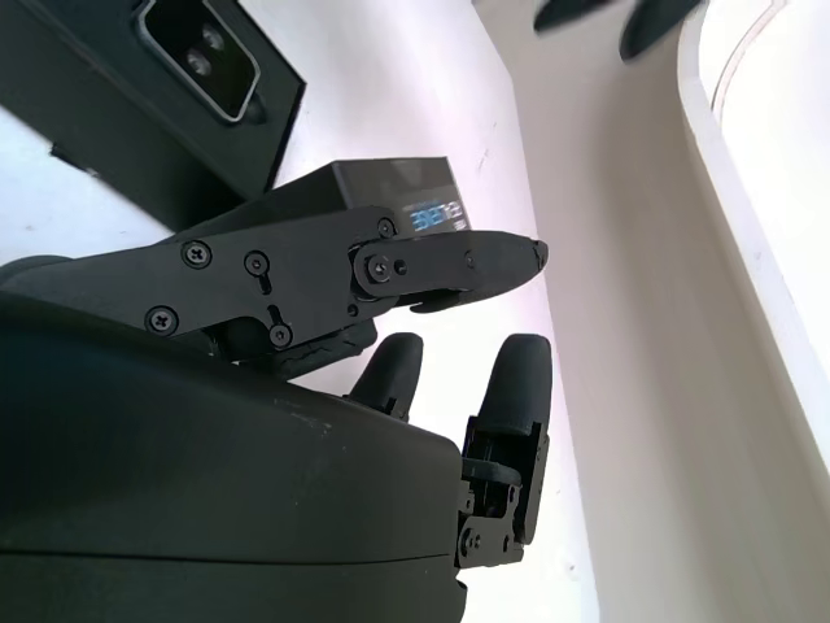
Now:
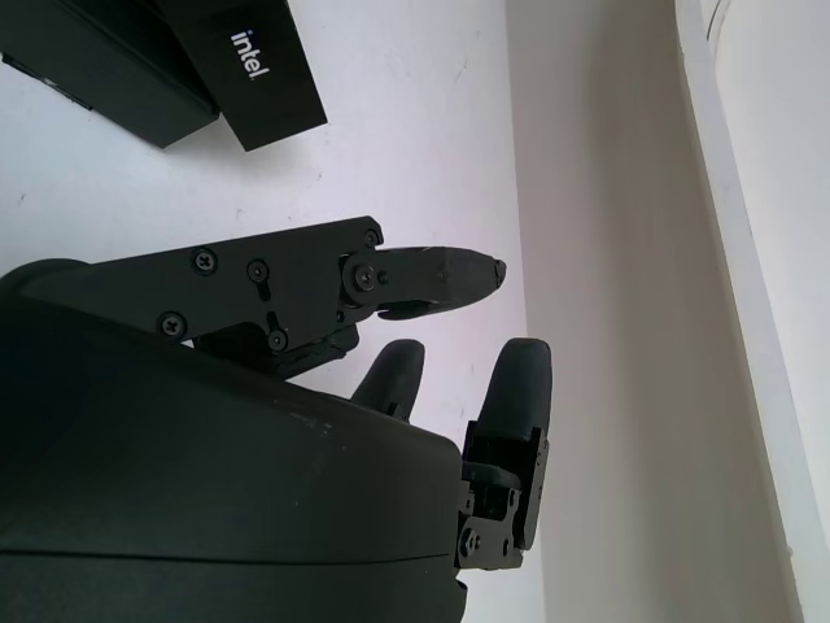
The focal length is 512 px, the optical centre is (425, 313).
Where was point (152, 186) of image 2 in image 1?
hidden
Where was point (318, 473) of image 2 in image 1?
on the gripper
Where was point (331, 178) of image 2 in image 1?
hidden
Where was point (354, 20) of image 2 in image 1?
[374, 123]
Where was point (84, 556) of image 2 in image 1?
on the gripper
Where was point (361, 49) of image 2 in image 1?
[381, 150]
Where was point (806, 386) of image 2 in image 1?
out of view
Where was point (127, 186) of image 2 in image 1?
hidden
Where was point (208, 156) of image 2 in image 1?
hidden
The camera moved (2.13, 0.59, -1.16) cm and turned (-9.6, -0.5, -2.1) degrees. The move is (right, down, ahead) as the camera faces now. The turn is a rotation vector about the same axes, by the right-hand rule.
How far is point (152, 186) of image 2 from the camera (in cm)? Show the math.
Same point in image 1: hidden, so can't triangulate
Depth by eye ≈ 20.0 cm
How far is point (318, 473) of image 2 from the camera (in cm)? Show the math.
Same point in image 1: it moves with the camera, so can't triangulate
Depth by eye ≈ 6.8 cm
